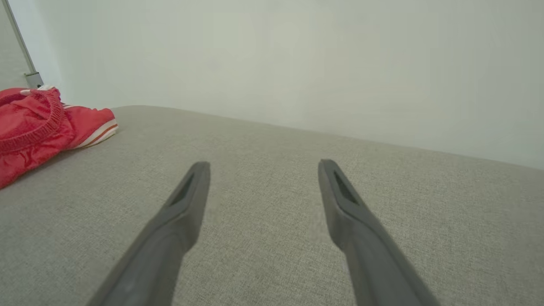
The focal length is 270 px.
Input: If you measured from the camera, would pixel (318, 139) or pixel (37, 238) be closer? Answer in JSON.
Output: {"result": "pixel (37, 238)"}
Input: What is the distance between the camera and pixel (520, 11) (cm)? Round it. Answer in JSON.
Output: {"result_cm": 36}
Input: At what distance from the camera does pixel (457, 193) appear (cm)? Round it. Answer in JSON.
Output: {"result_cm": 26}
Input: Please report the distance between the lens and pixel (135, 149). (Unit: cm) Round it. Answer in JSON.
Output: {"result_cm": 38}
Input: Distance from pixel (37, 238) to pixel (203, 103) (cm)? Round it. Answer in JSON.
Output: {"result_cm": 53}
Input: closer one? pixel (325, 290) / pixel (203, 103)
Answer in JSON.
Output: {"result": "pixel (325, 290)"}
